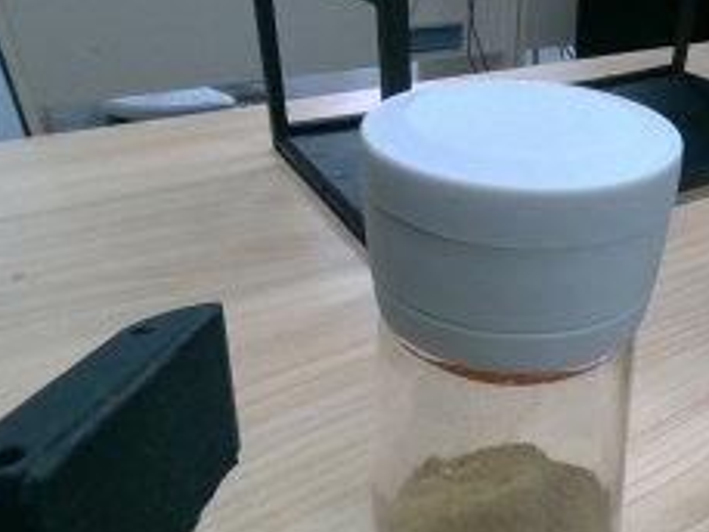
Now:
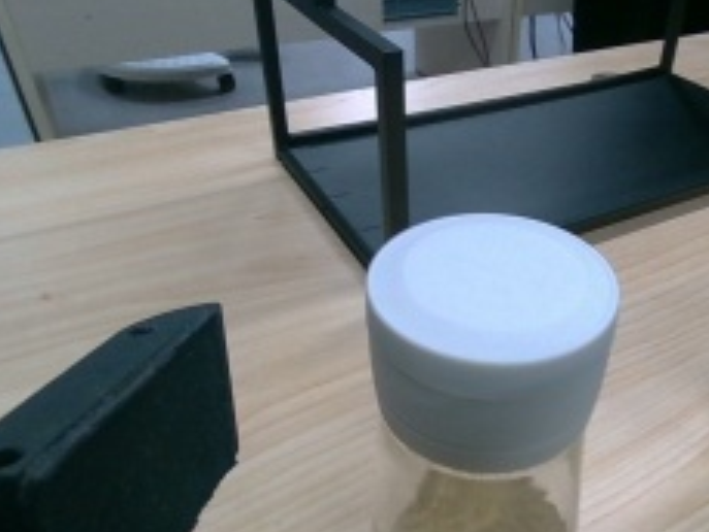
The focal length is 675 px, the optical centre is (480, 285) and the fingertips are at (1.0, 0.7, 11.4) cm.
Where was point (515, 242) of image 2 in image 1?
[547, 98]
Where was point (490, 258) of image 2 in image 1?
[518, 109]
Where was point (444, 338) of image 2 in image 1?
[460, 167]
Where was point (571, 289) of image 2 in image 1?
[617, 133]
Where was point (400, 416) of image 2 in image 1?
[407, 300]
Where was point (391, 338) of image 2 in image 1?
[394, 177]
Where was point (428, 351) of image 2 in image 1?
[440, 181]
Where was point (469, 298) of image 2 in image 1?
[491, 136]
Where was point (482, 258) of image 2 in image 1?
[508, 109]
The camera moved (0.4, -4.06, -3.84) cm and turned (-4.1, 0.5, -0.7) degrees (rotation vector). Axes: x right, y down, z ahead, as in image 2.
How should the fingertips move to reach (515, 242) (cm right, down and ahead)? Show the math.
In image 1: (547, 98)
Lens distortion: small
Corrected for the turn = (547, 98) rotated by (4.1, -0.5, 0.7) degrees = (545, 46)
Parallax in y = 46 - 242 = -196 px
Pixels from centre = 46 - 285 = -239 px
Depth = (focal length * move down - pixels from centre * move ahead) / parallax = (675 * (-4.06) - (-239) * (-3.84)) / (-196) = (-2740.5 - 917.76) / (-196) = -3658.26 / (-196) = 18.7 cm
Right of the camera = (x - centre x) * depth / focal length = (515 - 480) * 18.7 / 675 = 1.0 cm
Down from the camera = (y - centre y) * depth / focal length = (242 - 285) * 18.7 / 675 = -1.2 cm
From the fingertips = (right, down, depth) - fingertips = (1.0, -1.2, 18.7) - (1.0, 0.7, 11.4) = (0.0, -1.9, 7.3) cm
Between the fingers? no
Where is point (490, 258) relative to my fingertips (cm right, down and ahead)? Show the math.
In image 1: (518, 109)
Lens distortion: small
Corrected for the turn = (518, 109) rotated by (4.1, -0.5, 0.7) degrees = (515, 57)
Parallax in y = 57 - 258 = -201 px
Pixels from centre = 57 - 285 = -228 px
Depth = (focal length * move down - pixels from centre * move ahead) / parallax = (675 * (-4.06) - (-228) * (-3.84)) / (-201) = (-2740.5 - 875.52) / (-201) = -3616.02 / (-201) = 18.0 cm
Right of the camera = (x - centre x) * depth / focal length = (490 - 480) * 18.0 / 675 = 0.3 cm
Down from the camera = (y - centre y) * depth / focal length = (258 - 285) * 18.0 / 675 = -0.7 cm
From the fingertips = (right, down, depth) - fingertips = (0.3, -0.7, 18.0) - (1.0, 0.7, 11.4) = (-0.7, -1.4, 6.6) cm
Between the fingers? no
